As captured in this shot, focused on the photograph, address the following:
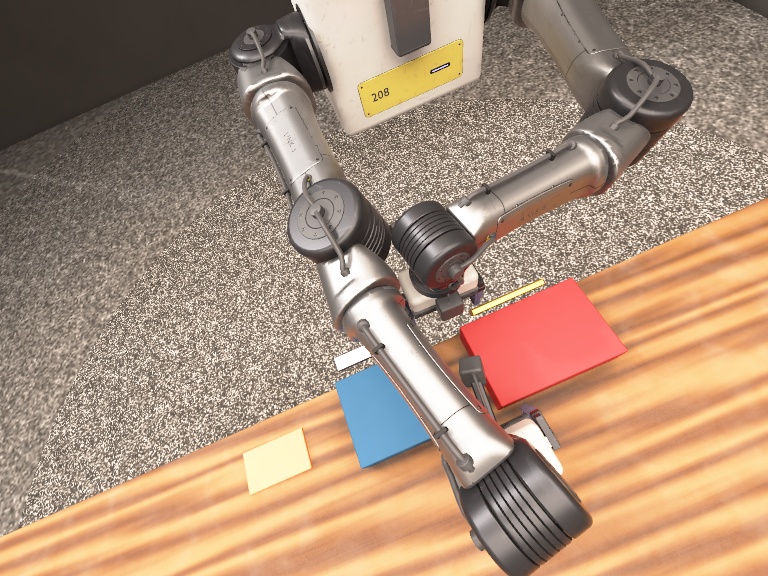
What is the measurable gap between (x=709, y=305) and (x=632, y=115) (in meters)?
0.307

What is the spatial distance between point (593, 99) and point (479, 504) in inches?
19.55

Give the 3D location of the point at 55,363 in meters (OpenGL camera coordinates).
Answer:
(-1.657, -0.381, -1.729)

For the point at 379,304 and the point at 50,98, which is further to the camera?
the point at 50,98

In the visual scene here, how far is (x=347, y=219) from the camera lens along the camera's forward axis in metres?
0.365

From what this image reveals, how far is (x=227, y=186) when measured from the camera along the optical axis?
204.0 centimetres

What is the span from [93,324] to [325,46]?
1975 millimetres

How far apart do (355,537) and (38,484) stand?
72.52 inches

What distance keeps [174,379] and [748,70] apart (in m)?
3.121

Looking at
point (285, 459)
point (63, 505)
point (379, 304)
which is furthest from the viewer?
point (63, 505)

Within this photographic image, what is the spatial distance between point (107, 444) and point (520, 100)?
2.627m

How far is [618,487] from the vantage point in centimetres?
42.7

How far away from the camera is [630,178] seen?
5.099 ft

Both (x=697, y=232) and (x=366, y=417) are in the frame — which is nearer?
(x=366, y=417)

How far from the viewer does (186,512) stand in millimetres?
511

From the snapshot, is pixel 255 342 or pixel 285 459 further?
pixel 255 342

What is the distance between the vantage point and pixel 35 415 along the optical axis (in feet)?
5.323

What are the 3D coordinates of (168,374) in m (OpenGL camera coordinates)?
(-0.993, -0.399, -1.580)

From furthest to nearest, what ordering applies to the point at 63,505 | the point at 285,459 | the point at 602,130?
the point at 63,505, the point at 285,459, the point at 602,130

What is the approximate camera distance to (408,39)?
549 mm

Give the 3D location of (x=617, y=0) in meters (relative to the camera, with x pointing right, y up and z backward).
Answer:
(1.417, 1.744, -2.079)

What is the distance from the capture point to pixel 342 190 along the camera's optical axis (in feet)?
1.247

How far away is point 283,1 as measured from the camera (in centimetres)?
259.2
